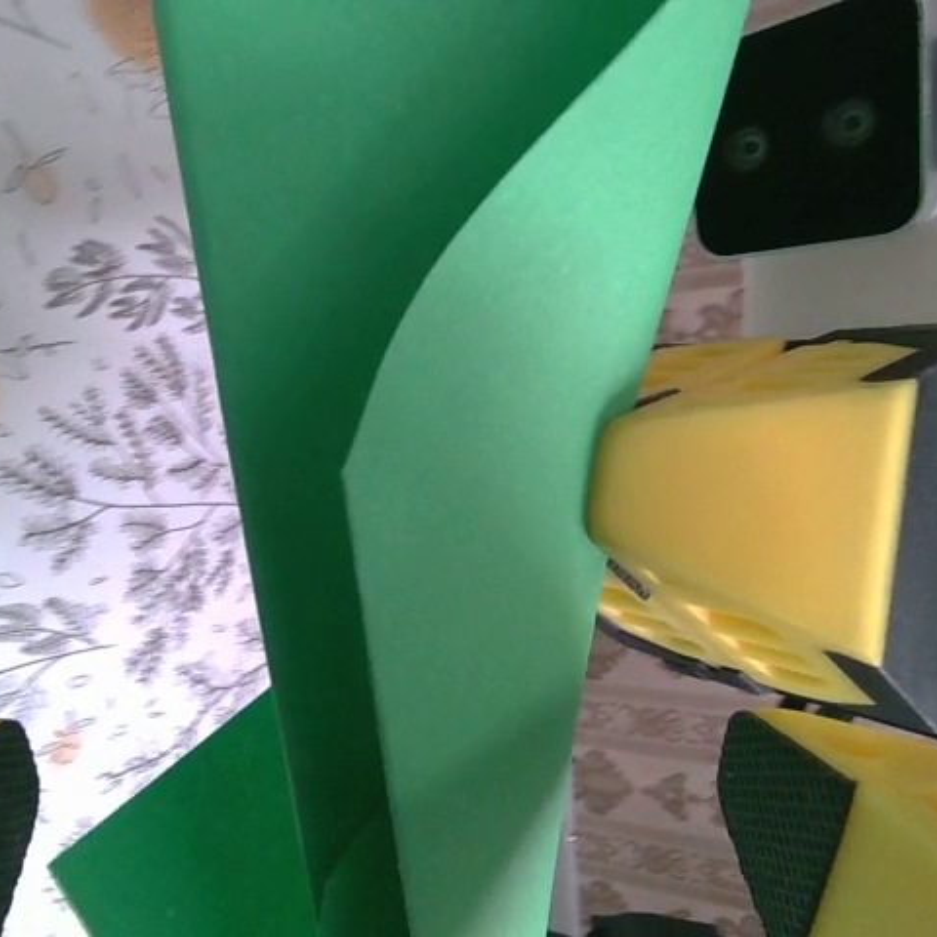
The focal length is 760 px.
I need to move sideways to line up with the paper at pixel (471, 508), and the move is 1 cm right.
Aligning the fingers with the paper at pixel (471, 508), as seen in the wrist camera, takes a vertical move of 4 cm up.
